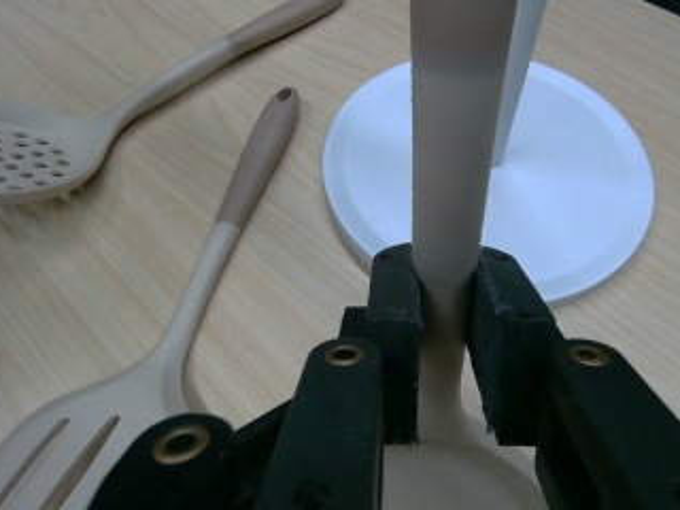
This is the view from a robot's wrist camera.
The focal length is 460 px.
Which side of the beige utensil handle @ (275,126) needs a block so the spoon @ (28,154) can't slide sideways into it, left or right, from the camera's view?
Answer:
left
For an observer opposite the camera and looking at it, does the spoon @ (28,154) appear to the left of the beige utensil handle @ (275,126)?
Answer:
no
